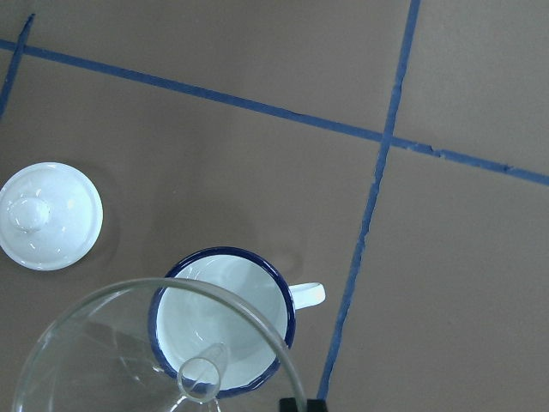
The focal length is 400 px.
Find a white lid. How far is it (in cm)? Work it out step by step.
Pixel: (50, 203)
Edges: (51, 162), (51, 269)
Size in the image = 269 − 162 = 107 px
Real size ≈ 10.6 cm
Distance = focal length × real size ÷ size in the image = 400 × 10.6 ÷ 107 = 39.6 cm
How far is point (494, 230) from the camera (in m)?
0.403
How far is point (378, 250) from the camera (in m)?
0.402
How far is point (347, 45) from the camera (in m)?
0.418
